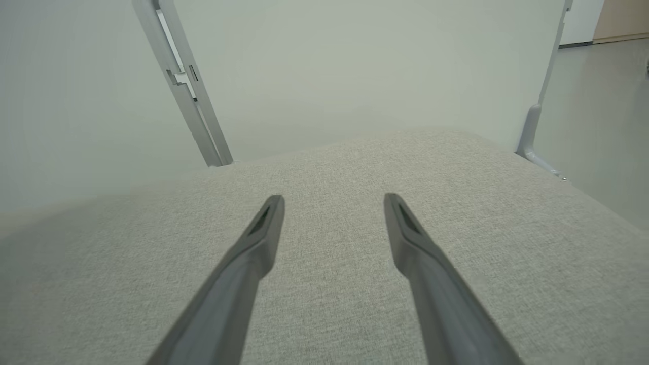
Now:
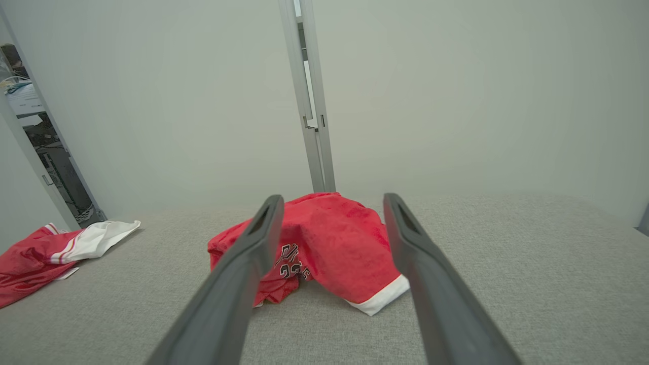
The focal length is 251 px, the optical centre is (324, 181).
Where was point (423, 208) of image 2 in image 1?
[305, 160]
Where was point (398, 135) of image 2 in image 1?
[288, 84]
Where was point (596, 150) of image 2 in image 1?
[475, 82]
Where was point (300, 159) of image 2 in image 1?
[179, 126]
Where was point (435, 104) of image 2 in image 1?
[320, 44]
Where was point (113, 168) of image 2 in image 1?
out of view
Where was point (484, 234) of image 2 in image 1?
[362, 178]
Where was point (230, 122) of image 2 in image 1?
[71, 89]
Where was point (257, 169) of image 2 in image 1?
[126, 146]
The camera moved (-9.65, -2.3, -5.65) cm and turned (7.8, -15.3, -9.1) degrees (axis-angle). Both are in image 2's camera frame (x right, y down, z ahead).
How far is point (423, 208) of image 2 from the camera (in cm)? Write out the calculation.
Same point in image 1: (305, 160)
Lens distortion: small
Corrected for the turn = (305, 160) rotated by (-7.8, 15.3, 9.1) degrees = (373, 197)
Disparity in x = 373 − 423 = -50 px
Pixels from centre = 373 − 324 = 49 px
Depth = (focal length × move right − pixels from centre × move ahead) / disparity = (251 × (-9.65) − 49 × (-5.65)) / (-50) = (-2422.15 − (-276.85)) / (-50) = -2145.3 / (-50) = 42.9 cm
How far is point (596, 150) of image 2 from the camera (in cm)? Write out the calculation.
Same point in image 1: (475, 82)
Lens distortion: too large to triangulate
Depth by eye ≈ 62.8 cm
